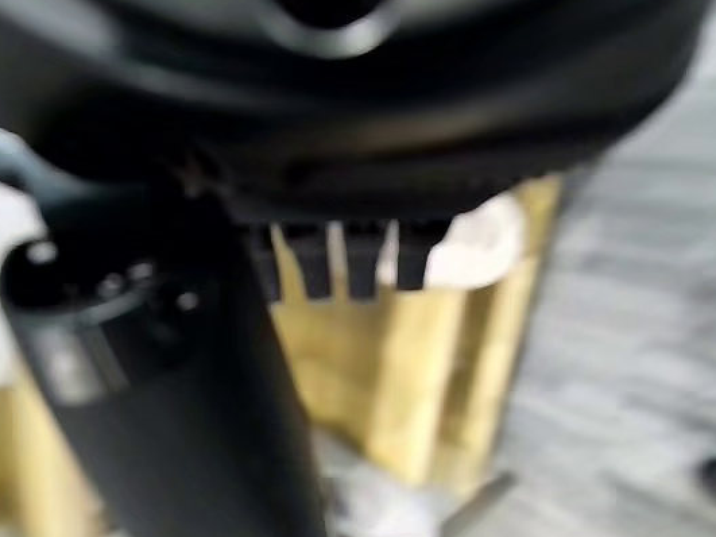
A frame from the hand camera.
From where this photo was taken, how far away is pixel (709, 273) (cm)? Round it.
52 centimetres
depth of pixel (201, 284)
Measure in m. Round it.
0.06 metres
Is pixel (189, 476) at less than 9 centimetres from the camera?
Yes
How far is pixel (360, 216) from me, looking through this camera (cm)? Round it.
8 centimetres
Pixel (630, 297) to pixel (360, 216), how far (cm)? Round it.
65 centimetres
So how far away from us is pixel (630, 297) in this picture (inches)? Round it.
23 inches
